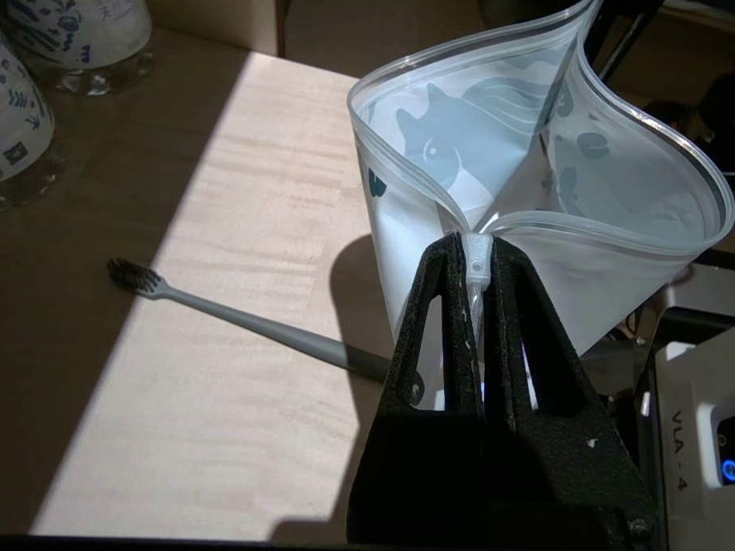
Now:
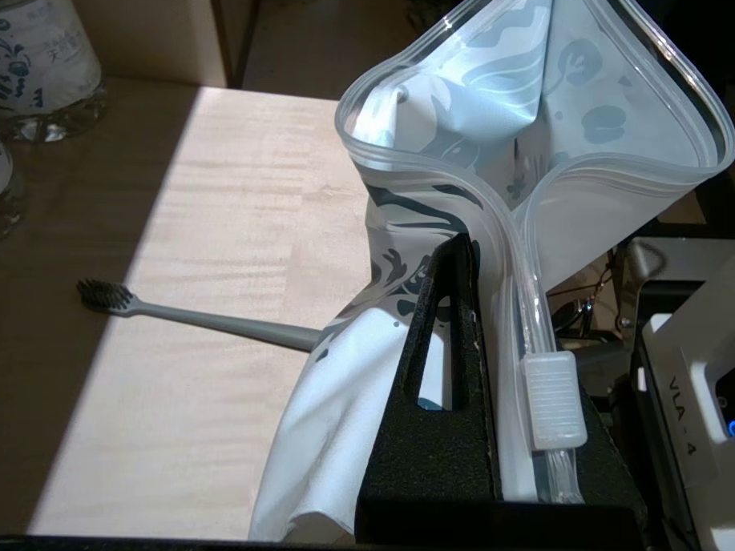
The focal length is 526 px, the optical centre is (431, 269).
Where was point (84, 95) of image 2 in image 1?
[132, 53]
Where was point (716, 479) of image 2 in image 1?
[701, 520]
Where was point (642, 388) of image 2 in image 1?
[644, 413]
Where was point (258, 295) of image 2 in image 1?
[284, 293]
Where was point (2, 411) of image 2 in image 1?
[26, 380]
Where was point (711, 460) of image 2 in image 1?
[700, 502]
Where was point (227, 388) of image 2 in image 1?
[243, 387]
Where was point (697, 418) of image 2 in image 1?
[694, 458]
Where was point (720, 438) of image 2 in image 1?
[714, 483]
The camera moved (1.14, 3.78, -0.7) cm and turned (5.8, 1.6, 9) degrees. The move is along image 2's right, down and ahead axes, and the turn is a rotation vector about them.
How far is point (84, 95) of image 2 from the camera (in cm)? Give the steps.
Match in image 1: (132, 53)
Lens distortion: small
Corrected for the turn = (132, 53) rotated by (-5.8, -1.6, -9) degrees = (96, 159)
Disparity in y = 159 - 95 = 64 px
Pixels from centre = 159 - 269 = -110 px
Depth = (focal length · move down - pixels from centre · move ahead) / disparity = (526 · 3.78 - (-110) · (-0.7)) / 64 = (1988.28 - 77) / 64 = 1911.28 / 64 = 29.9 cm
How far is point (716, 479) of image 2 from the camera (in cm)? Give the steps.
Match in image 1: (701, 520)
Lens distortion: small
Corrected for the turn = (701, 520) rotated by (-5.8, -1.6, -9) degrees = (737, 537)
Disparity in y = 537 - 479 = 58 px
Pixels from centre = 537 - 269 = 268 px
Depth = (focal length · move down - pixels from centre · move ahead) / disparity = (526 · 3.78 - 268 · (-0.7)) / 58 = (1988.28 - (-187.6)) / 58 = 2175.88 / 58 = 37.5 cm
